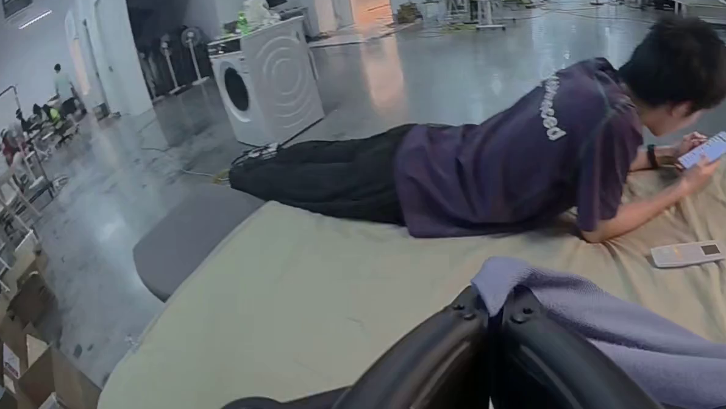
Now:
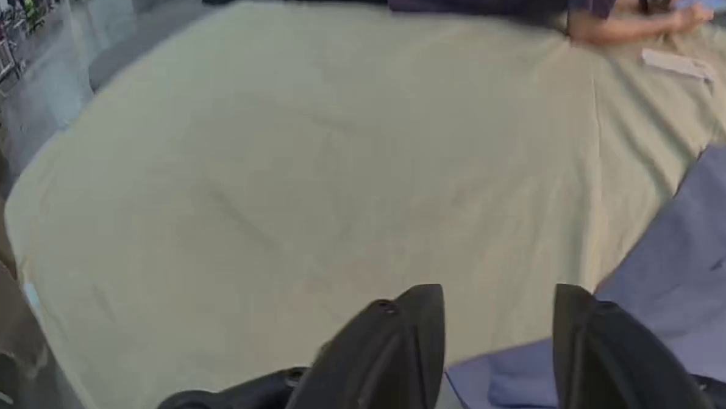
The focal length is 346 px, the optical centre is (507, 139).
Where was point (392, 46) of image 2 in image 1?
[419, 293]
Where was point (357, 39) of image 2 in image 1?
[387, 282]
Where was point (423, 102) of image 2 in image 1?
hidden
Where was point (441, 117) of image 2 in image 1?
hidden
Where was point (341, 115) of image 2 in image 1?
hidden
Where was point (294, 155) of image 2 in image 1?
out of view
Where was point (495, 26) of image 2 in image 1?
[510, 244]
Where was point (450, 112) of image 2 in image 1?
hidden
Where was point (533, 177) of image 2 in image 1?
out of view
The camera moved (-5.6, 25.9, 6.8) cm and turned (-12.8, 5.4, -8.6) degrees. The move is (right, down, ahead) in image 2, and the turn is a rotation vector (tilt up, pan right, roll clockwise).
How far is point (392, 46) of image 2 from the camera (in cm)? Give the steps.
Same point in image 1: (419, 293)
Lens distortion: too large to triangulate
Depth by eye ≈ 51.5 cm
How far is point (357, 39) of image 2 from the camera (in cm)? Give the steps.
Same point in image 1: (387, 282)
Lens distortion: too large to triangulate
Depth by eye ≈ 52.6 cm
